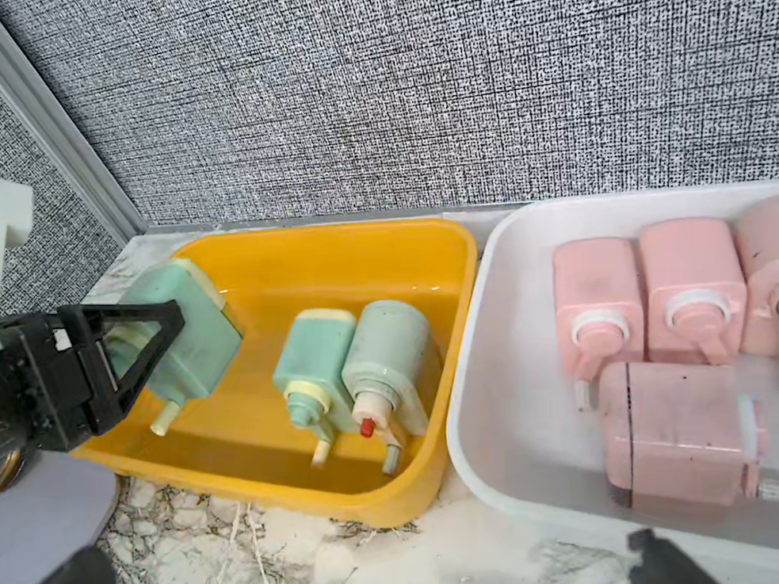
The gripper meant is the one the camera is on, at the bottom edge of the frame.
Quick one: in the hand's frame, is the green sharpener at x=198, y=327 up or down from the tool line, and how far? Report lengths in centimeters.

down by 9.8 cm

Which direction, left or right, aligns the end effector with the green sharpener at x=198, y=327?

left

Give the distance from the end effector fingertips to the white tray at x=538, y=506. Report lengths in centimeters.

about 21.5 cm

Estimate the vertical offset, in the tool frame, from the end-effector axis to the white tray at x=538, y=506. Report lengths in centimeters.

down by 13.8 cm

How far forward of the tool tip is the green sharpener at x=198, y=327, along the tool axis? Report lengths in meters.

about 0.240 m

